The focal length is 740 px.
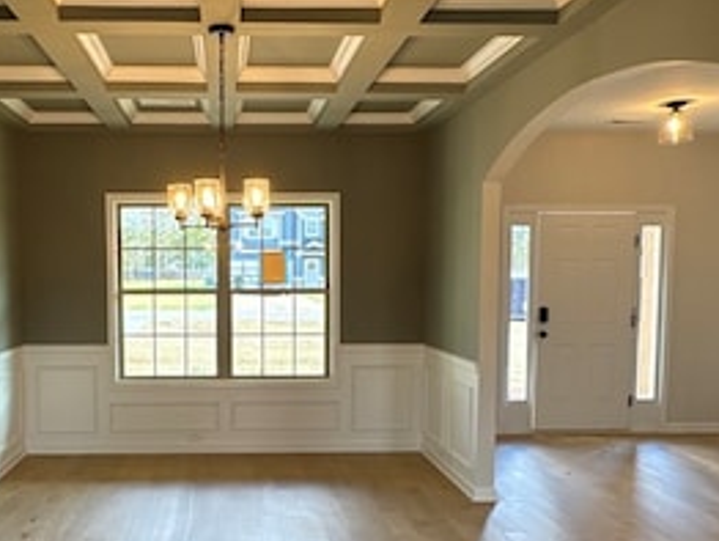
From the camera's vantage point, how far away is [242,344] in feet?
21.2

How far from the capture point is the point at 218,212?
4287mm

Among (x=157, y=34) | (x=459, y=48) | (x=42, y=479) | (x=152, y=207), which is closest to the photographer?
(x=157, y=34)

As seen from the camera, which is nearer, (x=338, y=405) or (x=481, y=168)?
(x=481, y=168)

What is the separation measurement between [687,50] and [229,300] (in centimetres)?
426

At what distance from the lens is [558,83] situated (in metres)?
4.11

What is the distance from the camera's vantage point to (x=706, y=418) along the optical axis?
7642mm

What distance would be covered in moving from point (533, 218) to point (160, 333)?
12.1ft

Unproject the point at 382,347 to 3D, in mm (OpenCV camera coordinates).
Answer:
(147, 700, 6607)

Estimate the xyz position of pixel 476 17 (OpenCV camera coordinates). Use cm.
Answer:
(50, -116, 369)

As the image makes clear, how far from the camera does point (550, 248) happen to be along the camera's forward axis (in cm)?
746

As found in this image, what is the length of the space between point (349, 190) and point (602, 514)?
3.21 m

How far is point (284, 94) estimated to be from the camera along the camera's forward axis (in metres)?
4.99

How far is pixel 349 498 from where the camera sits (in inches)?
202

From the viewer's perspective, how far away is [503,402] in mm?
7444

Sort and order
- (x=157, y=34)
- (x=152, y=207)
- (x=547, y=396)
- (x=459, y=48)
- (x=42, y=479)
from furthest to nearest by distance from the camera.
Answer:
(x=547, y=396)
(x=152, y=207)
(x=42, y=479)
(x=459, y=48)
(x=157, y=34)

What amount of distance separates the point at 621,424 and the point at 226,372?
386cm

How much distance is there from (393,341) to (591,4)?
3685 millimetres

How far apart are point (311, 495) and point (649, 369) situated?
399 centimetres

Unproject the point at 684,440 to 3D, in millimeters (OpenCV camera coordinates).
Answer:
(2922, 1618, 7366)

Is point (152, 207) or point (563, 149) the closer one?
point (152, 207)

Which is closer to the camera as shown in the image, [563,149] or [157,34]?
[157,34]

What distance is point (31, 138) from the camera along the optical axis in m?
6.03
